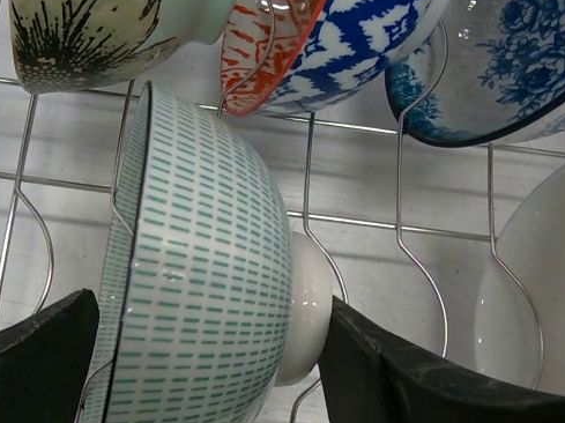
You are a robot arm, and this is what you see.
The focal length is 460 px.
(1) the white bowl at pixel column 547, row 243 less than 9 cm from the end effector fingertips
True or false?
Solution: False.
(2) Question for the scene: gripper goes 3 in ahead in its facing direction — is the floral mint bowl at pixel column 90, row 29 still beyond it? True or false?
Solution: False.
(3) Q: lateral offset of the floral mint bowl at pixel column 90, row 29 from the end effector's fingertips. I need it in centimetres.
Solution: It comes to 3.1 cm left.
